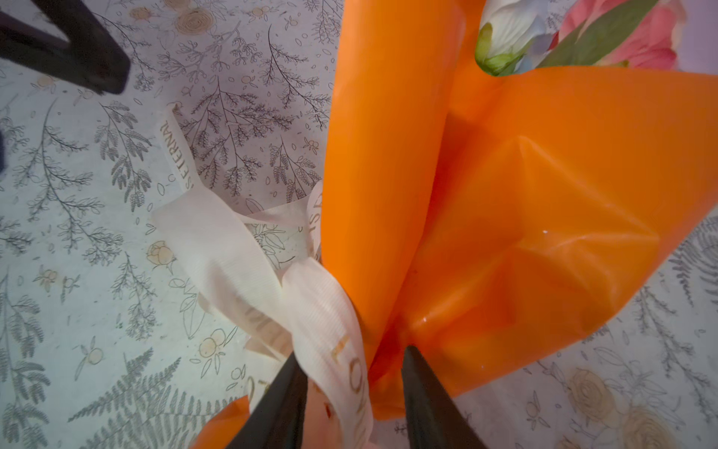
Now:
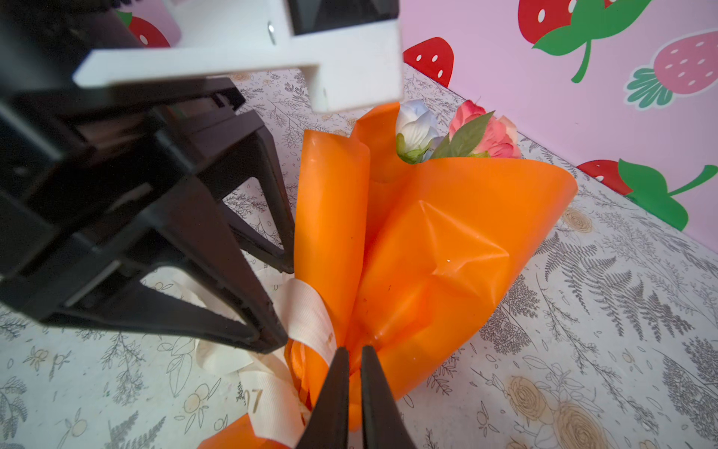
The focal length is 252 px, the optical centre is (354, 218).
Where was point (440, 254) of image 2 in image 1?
[534, 223]
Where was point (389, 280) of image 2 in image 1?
[454, 251]
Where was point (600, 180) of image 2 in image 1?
out of view
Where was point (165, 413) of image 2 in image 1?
[180, 354]
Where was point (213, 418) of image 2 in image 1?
[230, 366]
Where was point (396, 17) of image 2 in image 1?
moved
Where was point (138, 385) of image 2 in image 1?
[151, 321]
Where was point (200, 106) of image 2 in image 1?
moved
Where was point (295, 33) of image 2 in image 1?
moved
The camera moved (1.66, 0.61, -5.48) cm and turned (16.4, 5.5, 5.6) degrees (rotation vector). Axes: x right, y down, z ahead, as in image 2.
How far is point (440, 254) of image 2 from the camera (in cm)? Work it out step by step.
Same point in image 1: (534, 223)
Lens distortion: small
Corrected for the turn = (534, 223) rotated by (-16.4, -5.5, -5.6) degrees = (508, 278)
Disparity in x = 508 - 440 = 68 px
Pixels from centre = 508 - 354 = 154 px
Depth = (focal length · move right - pixels from centre · move ahead) / disparity = (252 · 1.66 - 154 · (-5.48)) / 68 = (418.32 - (-843.92)) / 68 = 1262.24 / 68 = 18.6 cm
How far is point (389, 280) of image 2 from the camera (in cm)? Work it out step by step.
Same point in image 1: (454, 251)
Lens distortion: small
Corrected for the turn = (454, 251) rotated by (-16.4, -5.5, -5.6) degrees = (440, 317)
Disparity in x = 440 - 389 = 51 px
Pixels from centre = 440 - 354 = 86 px
Depth = (focal length · move right - pixels from centre · move ahead) / disparity = (252 · 1.66 - 86 · (-5.48)) / 51 = (418.32 - (-471.28)) / 51 = 889.6 / 51 = 17.4 cm
